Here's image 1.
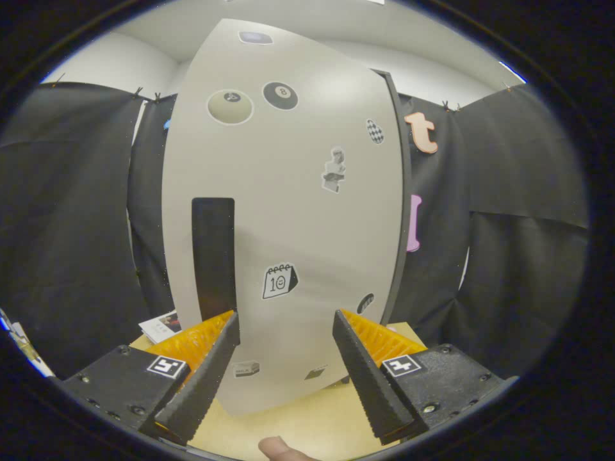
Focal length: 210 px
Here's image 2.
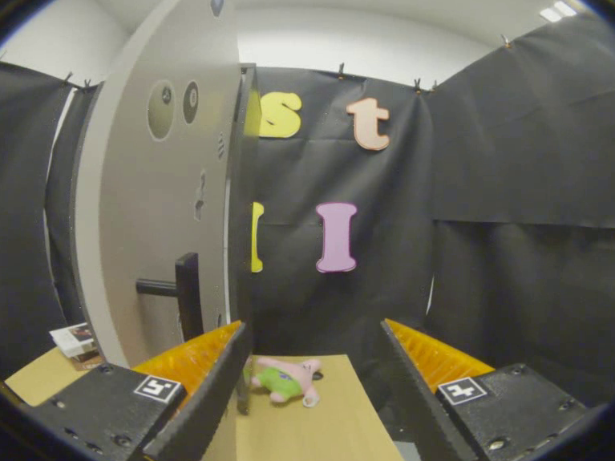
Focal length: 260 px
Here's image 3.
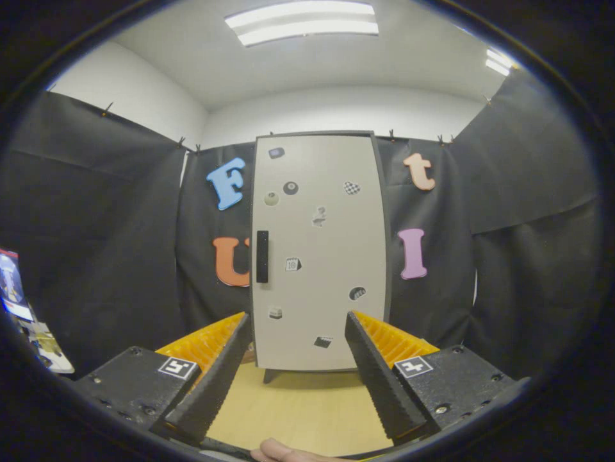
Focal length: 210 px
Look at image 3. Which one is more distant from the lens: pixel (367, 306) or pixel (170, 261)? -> Pixel (170, 261).
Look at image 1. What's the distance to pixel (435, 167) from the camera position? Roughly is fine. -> ~87 centimeters.
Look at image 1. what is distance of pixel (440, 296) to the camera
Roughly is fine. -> ~97 centimeters.
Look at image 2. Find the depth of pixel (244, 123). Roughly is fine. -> ~41 centimeters.
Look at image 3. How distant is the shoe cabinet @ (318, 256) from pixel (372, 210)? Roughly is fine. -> ~20 centimeters.
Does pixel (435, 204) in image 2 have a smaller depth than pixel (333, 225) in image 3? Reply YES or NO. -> NO.
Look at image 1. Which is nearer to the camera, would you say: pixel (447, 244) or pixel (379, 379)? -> Pixel (379, 379).
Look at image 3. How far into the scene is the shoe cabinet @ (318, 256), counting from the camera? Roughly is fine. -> ~49 centimeters.
